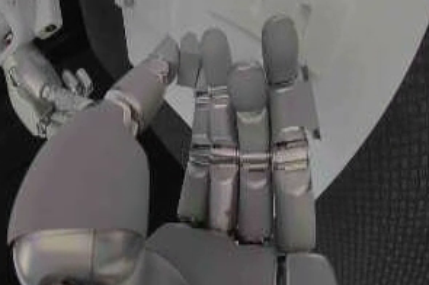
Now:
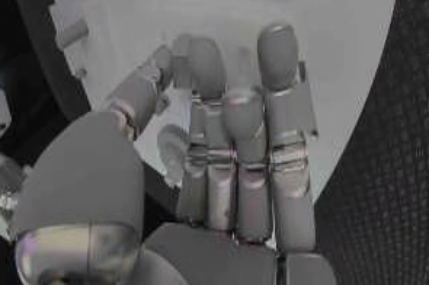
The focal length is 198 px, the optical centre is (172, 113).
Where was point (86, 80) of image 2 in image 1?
[133, 10]
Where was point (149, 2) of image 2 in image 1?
out of view
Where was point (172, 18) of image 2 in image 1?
out of view
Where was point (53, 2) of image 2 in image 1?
out of view
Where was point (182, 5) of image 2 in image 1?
out of view
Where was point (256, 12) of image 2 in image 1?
out of view
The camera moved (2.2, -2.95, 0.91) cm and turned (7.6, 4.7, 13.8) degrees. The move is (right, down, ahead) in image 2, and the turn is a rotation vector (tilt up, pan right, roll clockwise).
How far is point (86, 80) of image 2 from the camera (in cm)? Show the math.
In image 1: (133, 10)
Lens distortion: too large to triangulate
Depth by eye ≈ 30.1 cm
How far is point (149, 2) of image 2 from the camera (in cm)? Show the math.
In image 1: out of view, so can't triangulate
Depth by eye ≈ 14.7 cm
